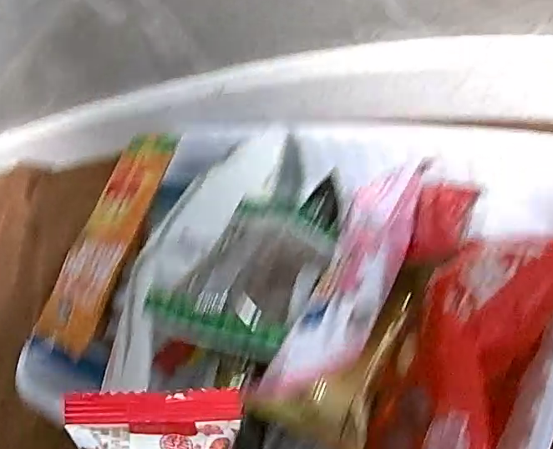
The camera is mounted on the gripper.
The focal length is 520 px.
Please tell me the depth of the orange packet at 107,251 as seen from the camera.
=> Close to 25.1cm.
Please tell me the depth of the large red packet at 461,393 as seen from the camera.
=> Close to 14.8cm.
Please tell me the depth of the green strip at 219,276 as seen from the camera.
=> Close to 20.7cm.
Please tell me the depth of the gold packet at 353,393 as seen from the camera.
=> Close to 17.0cm.
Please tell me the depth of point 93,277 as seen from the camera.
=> Close to 24.6cm.
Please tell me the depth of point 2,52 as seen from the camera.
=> Close to 34.6cm.
